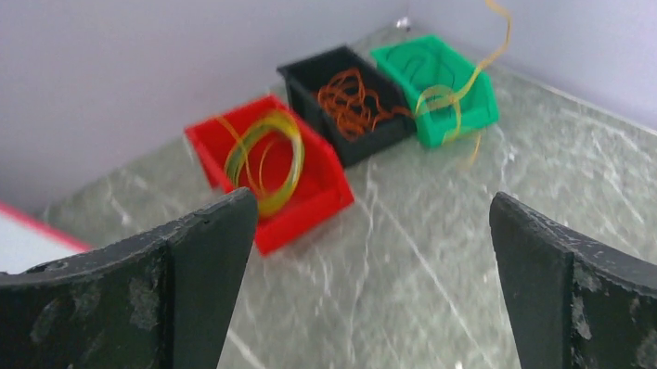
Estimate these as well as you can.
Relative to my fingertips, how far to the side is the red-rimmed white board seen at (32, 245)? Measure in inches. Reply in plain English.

With respect to the gripper tips, the lateral displacement of the red-rimmed white board seen at (32, 245) is 11.2 in to the left.

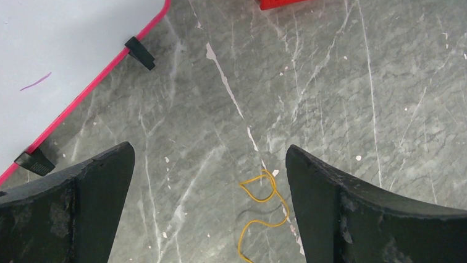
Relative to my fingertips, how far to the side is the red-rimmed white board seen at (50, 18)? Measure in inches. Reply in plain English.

With respect to the gripper tips, the lateral displacement of the red-rimmed white board seen at (50, 18) is 5.6 in to the left.

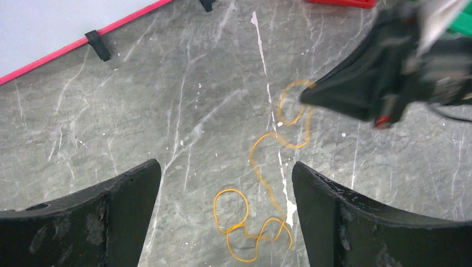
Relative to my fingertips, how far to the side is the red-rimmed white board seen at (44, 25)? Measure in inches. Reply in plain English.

With respect to the gripper tips, the lateral displacement of the red-rimmed white board seen at (44, 25) is 7.9 in to the left.

